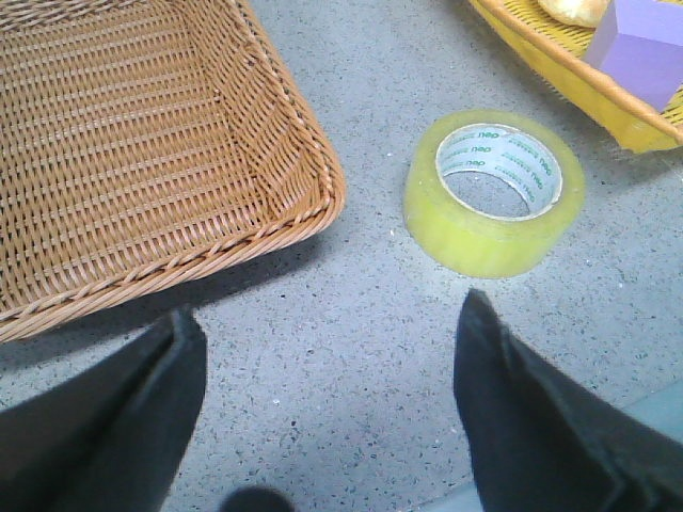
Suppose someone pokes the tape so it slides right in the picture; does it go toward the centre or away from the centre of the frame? Away from the centre.
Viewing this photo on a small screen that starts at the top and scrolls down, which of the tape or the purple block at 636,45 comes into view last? The tape.
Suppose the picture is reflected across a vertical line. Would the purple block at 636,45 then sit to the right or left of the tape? Left.
